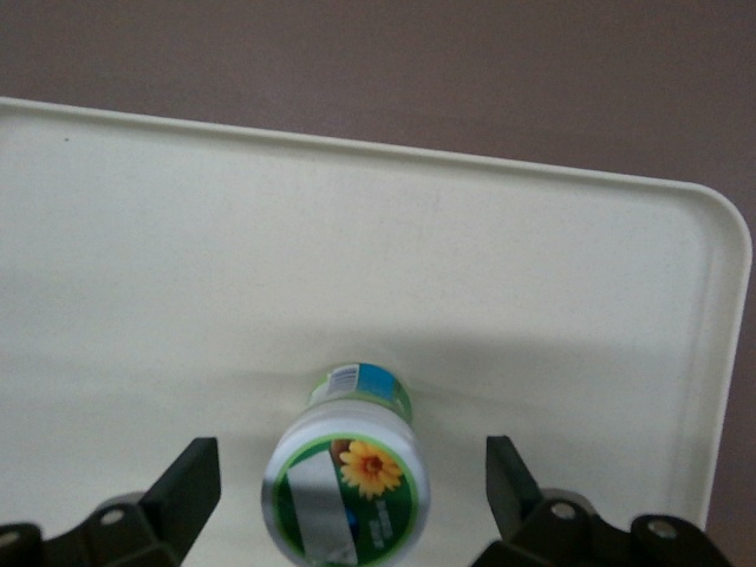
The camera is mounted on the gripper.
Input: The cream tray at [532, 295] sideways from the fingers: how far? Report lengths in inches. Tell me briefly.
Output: 3.2 in to the right, approximately.
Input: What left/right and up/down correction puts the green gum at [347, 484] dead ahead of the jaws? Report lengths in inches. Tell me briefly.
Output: 0.1 in to the left and 0.4 in down, roughly.
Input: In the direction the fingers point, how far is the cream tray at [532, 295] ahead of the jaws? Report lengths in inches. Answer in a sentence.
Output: It's 2.9 in.
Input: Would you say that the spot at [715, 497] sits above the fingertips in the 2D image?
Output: No.
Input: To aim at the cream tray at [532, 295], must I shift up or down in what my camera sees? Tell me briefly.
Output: Up, in the camera frame.
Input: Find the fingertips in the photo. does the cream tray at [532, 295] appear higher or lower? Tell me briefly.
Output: In the photo, the cream tray at [532, 295] appears higher than the fingertips.
